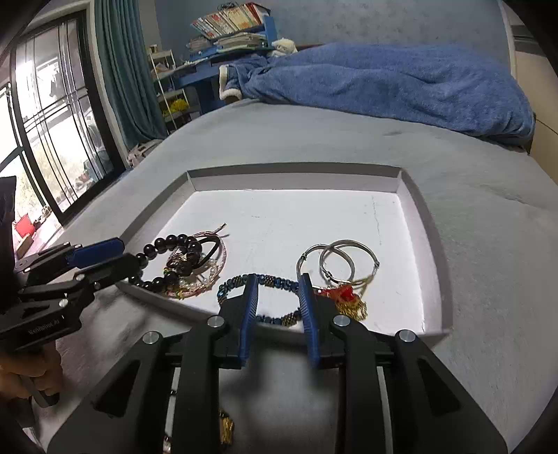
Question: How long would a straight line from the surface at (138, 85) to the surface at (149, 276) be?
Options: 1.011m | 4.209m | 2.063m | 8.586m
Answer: 2.063m

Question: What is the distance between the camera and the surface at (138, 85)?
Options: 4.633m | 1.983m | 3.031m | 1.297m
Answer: 1.297m

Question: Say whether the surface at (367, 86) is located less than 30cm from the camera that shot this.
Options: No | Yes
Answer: No

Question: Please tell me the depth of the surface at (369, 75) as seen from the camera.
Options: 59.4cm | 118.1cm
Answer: 59.4cm

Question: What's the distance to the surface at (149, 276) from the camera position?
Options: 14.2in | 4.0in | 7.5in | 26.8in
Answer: 7.5in

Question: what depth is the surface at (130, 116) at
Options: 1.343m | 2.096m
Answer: 1.343m

